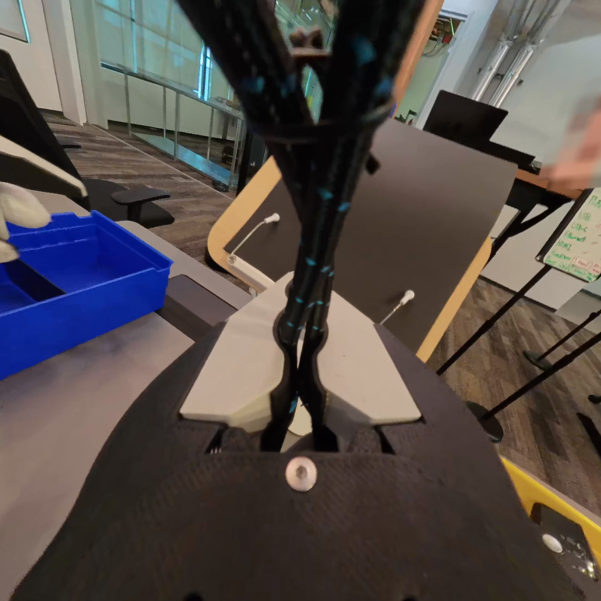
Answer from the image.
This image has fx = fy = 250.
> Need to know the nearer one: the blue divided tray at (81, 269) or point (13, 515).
Point (13, 515).
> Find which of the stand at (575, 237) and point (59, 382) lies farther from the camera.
The stand at (575, 237).
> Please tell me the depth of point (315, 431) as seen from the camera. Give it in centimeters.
12.7 centimeters.
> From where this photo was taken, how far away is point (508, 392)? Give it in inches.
72.2 inches.
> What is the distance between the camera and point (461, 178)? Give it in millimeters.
373 millimeters.
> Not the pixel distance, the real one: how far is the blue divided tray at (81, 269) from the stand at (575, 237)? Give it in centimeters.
151.9 centimeters.
